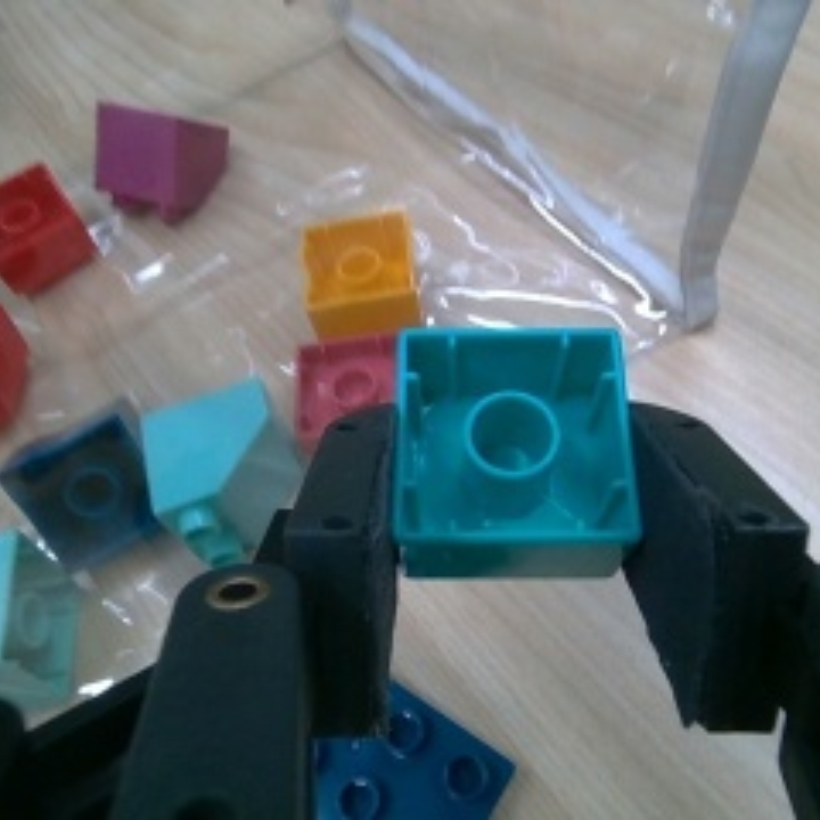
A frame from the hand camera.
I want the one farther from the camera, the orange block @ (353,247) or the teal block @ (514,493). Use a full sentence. Of the orange block @ (353,247) and the teal block @ (514,493), the one farther from the camera is the orange block.
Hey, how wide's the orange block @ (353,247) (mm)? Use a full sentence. A gripper closing on the orange block @ (353,247) needs an opening of about 30 mm.
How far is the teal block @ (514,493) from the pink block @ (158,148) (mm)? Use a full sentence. The Euclidean distance from the teal block @ (514,493) to the pink block @ (158,148) measures 207 mm.
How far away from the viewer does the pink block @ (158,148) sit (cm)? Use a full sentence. The camera sees the pink block @ (158,148) at a depth of 24.5 cm.
